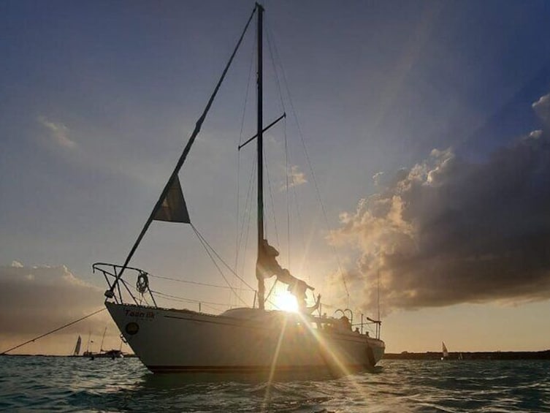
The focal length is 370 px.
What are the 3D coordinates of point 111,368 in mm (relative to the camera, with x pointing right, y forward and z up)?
(-17361, 39651, -17151)

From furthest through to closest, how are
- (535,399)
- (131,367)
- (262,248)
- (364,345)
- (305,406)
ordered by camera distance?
(131,367) > (364,345) > (262,248) > (535,399) > (305,406)

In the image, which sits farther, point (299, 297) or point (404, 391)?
point (299, 297)

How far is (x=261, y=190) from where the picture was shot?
2348 centimetres

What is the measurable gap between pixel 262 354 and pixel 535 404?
11825mm

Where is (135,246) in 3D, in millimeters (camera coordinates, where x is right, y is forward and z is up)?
(-6511, 17443, -1888)

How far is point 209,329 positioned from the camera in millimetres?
17726

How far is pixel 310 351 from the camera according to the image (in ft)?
72.8

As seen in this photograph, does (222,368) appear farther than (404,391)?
Yes

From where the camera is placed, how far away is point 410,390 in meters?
15.1

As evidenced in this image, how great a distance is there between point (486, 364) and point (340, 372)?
56.1 metres

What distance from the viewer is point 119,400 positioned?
1147 cm

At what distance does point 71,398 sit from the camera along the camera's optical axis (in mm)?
12478

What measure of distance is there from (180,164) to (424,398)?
48.7 ft

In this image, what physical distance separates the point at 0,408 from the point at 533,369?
45.7m

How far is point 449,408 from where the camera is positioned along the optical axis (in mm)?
10486

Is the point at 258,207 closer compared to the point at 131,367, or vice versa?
the point at 258,207

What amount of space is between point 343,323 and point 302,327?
6.10 m

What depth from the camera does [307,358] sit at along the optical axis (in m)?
22.0

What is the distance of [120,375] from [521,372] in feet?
104

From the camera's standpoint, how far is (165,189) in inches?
732

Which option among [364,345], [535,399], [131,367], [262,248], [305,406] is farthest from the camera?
[131,367]

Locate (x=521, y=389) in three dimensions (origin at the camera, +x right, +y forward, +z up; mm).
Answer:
(10431, 15827, -7763)
